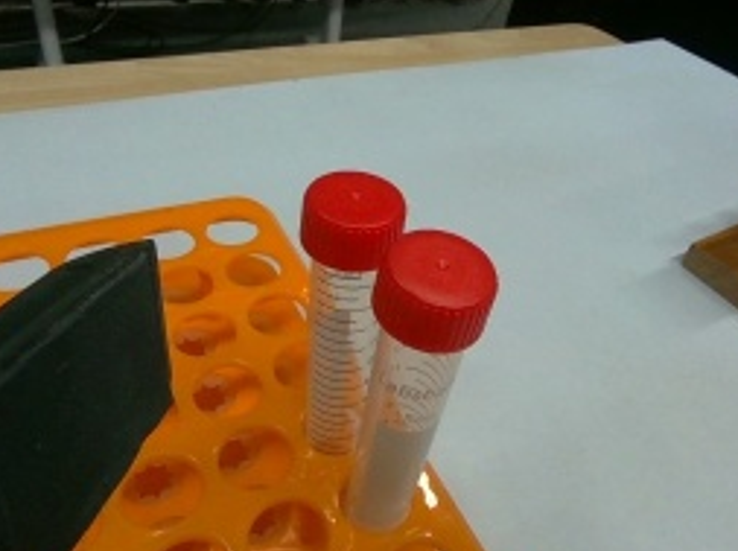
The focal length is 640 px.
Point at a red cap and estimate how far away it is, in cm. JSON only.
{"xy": [439, 284], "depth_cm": 10.6}
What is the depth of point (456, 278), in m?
0.108
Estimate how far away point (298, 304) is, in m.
0.206
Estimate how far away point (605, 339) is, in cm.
28.3
